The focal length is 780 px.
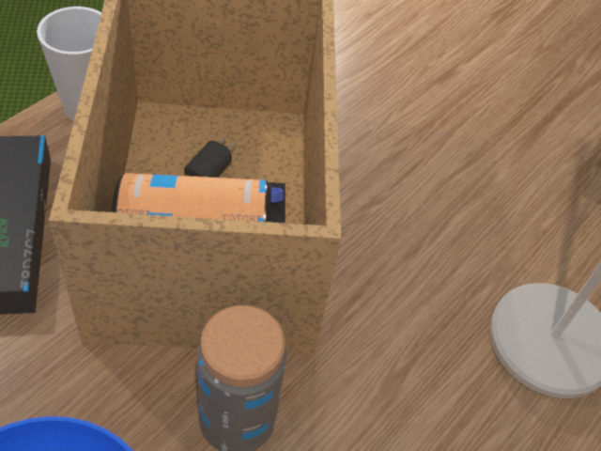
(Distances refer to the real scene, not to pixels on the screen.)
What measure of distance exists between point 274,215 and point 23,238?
0.219m

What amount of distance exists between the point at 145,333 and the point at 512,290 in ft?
1.099

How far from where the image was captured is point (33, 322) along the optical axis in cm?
67.3

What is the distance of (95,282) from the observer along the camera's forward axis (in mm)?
592

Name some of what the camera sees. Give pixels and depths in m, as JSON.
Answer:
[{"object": "jar", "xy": [239, 378], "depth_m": 0.516}, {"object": "charger", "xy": [210, 160], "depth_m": 0.766}]

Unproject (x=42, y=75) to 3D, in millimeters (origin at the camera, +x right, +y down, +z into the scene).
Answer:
(-670, -389, 2035)

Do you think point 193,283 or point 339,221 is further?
point 193,283

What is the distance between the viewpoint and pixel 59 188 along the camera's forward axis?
549 mm

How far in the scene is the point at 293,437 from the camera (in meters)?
0.633

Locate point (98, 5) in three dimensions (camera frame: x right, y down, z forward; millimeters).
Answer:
(-576, -626, 2227)

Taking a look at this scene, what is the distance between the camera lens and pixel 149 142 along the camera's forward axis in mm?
807

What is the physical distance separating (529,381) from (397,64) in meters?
0.418

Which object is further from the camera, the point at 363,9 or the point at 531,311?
the point at 363,9

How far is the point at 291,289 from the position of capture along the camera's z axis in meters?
0.599

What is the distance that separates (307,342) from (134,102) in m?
0.327

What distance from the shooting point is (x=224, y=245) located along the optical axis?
0.554 metres

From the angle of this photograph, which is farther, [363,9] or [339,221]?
[363,9]

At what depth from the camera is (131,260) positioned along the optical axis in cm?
56.9
